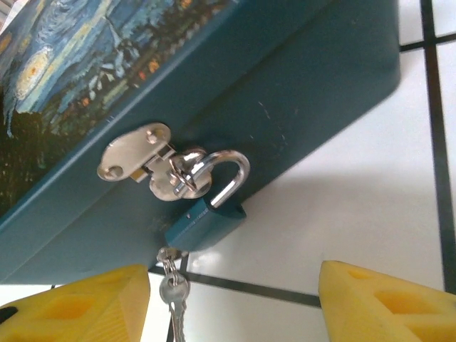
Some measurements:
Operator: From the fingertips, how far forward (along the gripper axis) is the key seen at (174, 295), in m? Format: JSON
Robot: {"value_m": 0.02}
